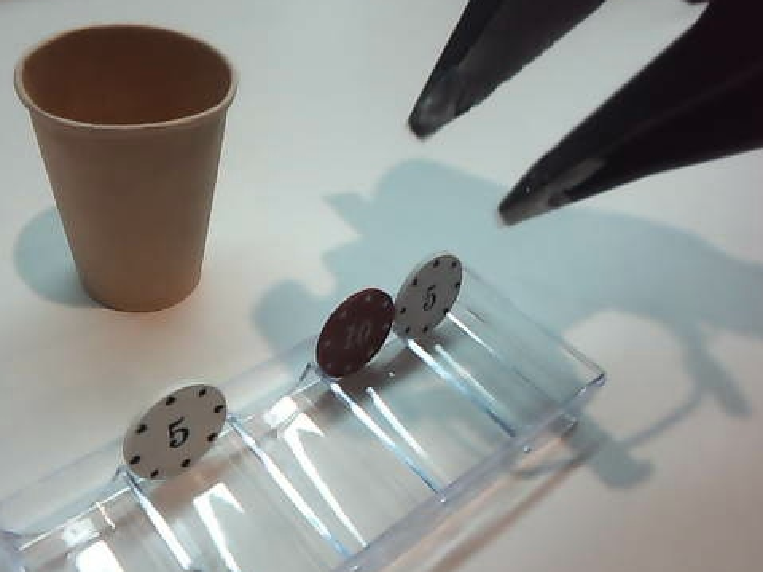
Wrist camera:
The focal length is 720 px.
Edge to edge, the cup spans 6.4 cm.
